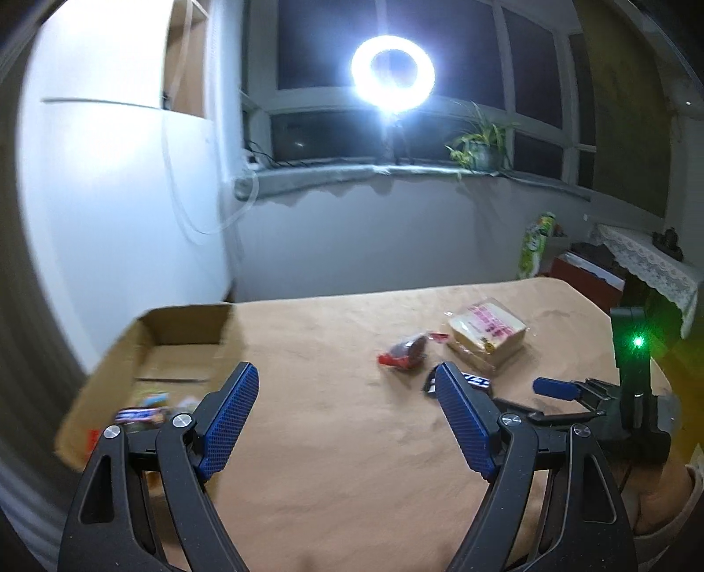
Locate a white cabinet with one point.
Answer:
[110,198]

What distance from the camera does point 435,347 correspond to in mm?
338

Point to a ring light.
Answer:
(392, 73)

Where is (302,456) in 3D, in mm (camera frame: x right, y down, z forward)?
(-40, 147, 211)

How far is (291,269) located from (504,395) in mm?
728

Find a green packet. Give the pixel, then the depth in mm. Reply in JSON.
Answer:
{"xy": [535, 247], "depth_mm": 866}

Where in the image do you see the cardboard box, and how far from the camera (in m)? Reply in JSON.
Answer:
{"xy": [176, 348], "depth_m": 0.334}

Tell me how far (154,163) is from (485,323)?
592mm

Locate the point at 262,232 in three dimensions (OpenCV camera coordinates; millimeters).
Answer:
(-261, -186, 793)

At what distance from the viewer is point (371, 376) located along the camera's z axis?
0.984 feet

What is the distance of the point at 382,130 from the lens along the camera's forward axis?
53.45 inches

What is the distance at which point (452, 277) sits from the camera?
0.941 metres

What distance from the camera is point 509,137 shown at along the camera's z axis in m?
1.372

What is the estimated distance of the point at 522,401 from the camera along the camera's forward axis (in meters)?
0.242

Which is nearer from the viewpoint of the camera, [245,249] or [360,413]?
[360,413]

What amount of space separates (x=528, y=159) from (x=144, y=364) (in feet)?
7.323

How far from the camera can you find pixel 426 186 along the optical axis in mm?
787

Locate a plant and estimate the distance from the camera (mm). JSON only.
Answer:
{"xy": [478, 145], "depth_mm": 725}

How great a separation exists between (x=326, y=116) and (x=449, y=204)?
0.955 m

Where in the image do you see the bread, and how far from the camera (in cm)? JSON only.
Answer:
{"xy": [486, 335], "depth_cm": 29.8}

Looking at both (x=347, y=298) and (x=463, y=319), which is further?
(x=347, y=298)

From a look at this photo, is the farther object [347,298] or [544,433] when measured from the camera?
[347,298]

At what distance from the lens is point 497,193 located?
0.817 meters
